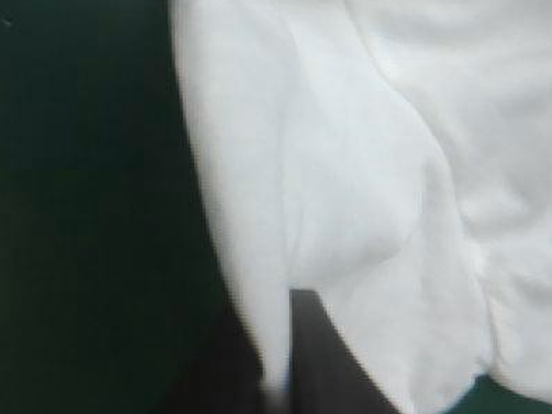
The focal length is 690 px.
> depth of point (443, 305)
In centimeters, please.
Around 24.5cm
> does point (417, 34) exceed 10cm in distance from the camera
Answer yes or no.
Yes
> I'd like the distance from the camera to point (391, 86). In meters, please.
Around 0.223m
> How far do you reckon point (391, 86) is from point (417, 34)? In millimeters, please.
Around 18mm
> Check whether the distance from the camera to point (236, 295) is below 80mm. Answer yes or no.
No
